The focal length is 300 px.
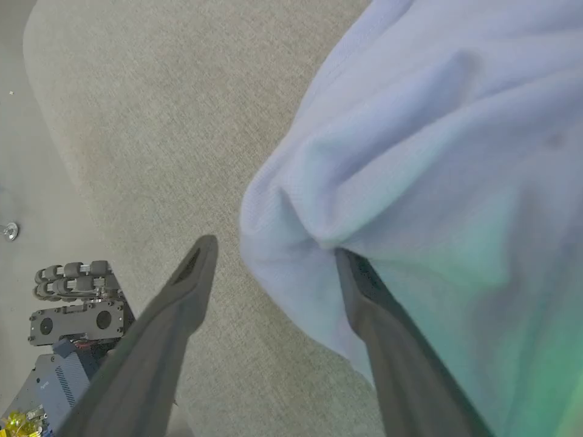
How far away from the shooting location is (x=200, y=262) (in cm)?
9.1

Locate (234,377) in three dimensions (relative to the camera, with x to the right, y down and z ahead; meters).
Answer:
(-0.025, 0.069, 0.126)

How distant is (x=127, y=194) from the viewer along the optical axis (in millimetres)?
160

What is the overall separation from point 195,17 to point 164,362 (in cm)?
20.3

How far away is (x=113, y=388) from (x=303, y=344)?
82 millimetres

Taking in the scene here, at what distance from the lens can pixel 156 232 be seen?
0.492ft

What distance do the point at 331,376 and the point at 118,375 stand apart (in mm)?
84

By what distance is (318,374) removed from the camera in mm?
119

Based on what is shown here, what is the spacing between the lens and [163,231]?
5.85 inches

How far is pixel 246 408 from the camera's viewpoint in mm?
122

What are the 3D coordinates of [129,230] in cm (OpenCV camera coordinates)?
(-8.9, 0.7, 15.6)

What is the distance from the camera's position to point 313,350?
4.80 inches

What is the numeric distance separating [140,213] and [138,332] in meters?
0.104

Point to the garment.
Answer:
(452, 151)

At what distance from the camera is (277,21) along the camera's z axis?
0.549 feet
